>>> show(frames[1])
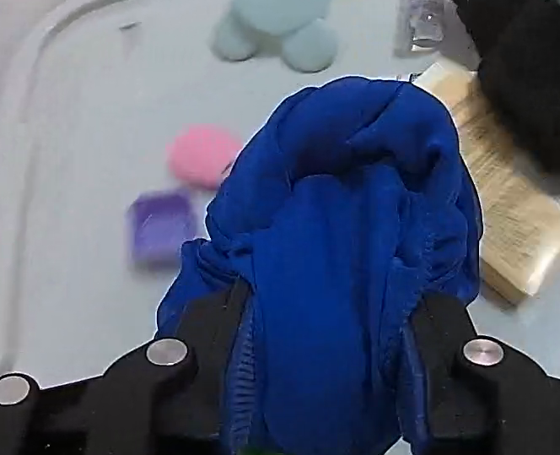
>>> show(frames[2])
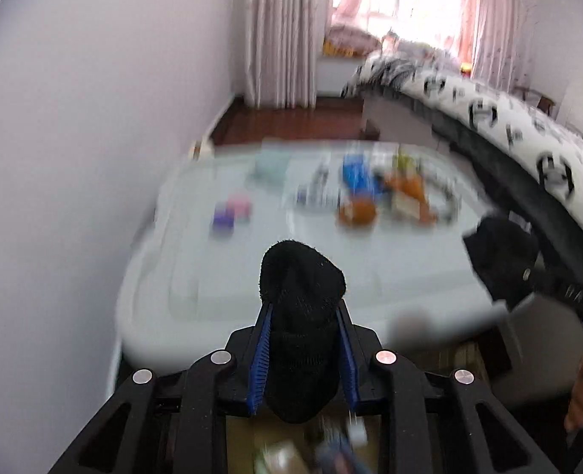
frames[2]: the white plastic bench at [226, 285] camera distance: 30 cm
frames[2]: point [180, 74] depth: 84 cm
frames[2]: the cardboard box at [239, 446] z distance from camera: 32 cm
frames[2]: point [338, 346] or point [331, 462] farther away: point [331, 462]
